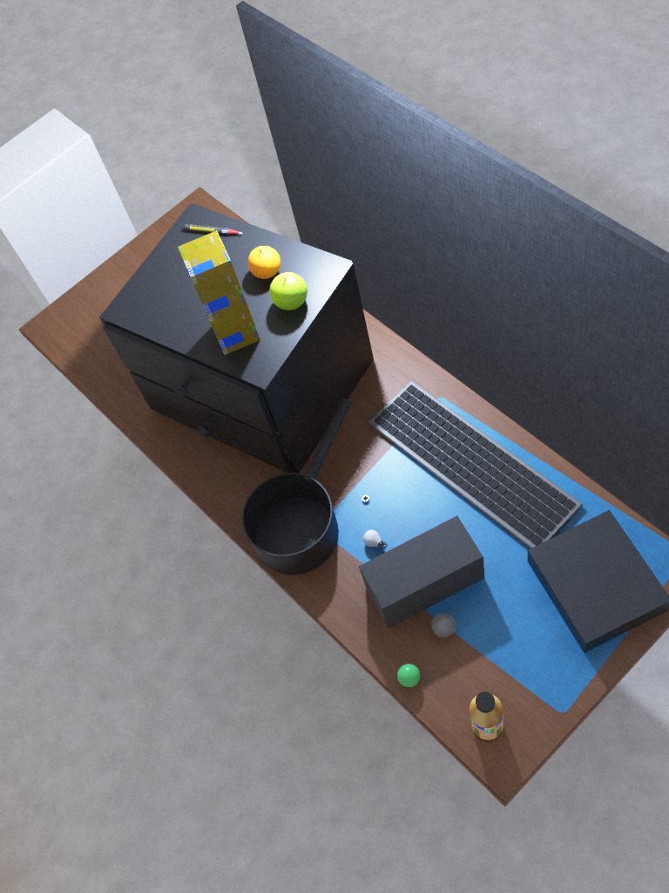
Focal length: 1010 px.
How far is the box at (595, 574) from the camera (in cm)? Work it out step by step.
Actual size ≈ 20.2 cm
Edges: (568, 530), (630, 630)
Size in pixels = √((630 − 568)² + (630 − 530)²) = 118 px
Depth = focal length × actual size ÷ size in pixels = 1010 × 20.2 ÷ 118 = 172.9 cm
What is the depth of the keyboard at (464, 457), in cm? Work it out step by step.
Actual size ≈ 43.0 cm
Edges: (389, 401), (560, 530)
Size in pixels = √((560 − 389)² + (530 − 401)²) = 214 px
Depth = focal length × actual size ÷ size in pixels = 1010 × 43.0 ÷ 214 = 202.9 cm
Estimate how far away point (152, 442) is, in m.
2.105
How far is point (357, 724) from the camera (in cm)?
267.2
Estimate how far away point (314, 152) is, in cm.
241.9
